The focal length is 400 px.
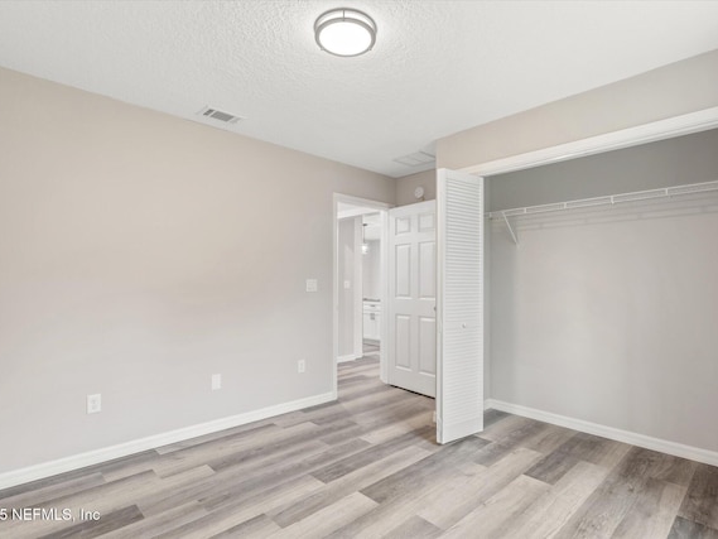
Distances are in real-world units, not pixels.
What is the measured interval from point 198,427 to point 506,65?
11.8 feet

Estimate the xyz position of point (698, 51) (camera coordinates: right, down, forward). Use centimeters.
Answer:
(198, -127, 229)

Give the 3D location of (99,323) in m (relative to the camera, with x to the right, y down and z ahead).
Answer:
(-1.88, 0.39, 2.90)

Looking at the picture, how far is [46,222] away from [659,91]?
409cm

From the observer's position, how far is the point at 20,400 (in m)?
2.59

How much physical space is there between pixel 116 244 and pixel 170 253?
0.39 meters

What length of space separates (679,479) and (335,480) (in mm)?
2271

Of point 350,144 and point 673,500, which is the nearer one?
point 673,500

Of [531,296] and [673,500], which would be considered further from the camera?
[531,296]

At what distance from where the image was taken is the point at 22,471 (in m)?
2.58

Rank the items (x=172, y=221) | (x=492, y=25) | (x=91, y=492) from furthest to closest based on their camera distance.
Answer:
1. (x=172, y=221)
2. (x=91, y=492)
3. (x=492, y=25)

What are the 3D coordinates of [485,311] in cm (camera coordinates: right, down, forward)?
(132, 43, 411)

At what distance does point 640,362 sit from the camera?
3142mm

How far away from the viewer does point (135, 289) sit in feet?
10.1

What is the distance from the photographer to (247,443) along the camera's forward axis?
322cm

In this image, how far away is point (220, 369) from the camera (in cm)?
351

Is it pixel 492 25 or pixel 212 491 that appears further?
pixel 212 491

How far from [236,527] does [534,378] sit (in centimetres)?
289

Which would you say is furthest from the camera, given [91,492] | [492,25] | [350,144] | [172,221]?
[350,144]

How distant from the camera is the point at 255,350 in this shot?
3.76 metres

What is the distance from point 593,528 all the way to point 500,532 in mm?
520

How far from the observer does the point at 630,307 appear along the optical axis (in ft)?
10.5

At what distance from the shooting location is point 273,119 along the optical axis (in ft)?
11.0
